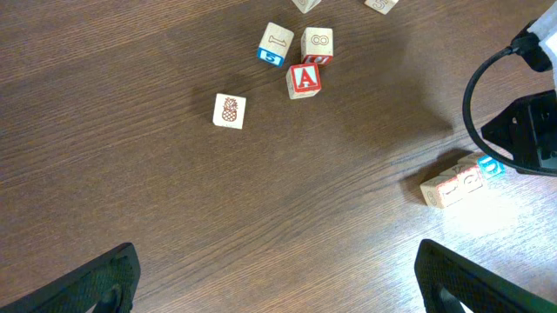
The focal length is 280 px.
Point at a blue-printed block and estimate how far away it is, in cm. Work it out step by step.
Pixel: (265, 55)
Endpoints: (258, 51), (282, 63)
Size in the image = sqrt((282 - 258)^2 + (63 - 51)^2) = 27 px
True size: about 3.0 cm
Depth = focal length * true size / size in the image = 280 * 3.0 / 27 = 31.1 cm
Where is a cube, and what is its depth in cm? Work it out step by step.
Pixel: (277, 38)
Endpoints: (267, 62), (282, 27)
Size in the image = sqrt((282 - 267)^2 + (62 - 27)^2) = 38 px
True size: about 4.0 cm
Depth = focal length * true size / size in the image = 280 * 4.0 / 38 = 29.5 cm
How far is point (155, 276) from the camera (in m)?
0.303
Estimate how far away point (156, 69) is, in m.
0.313
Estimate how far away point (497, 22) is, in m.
0.374
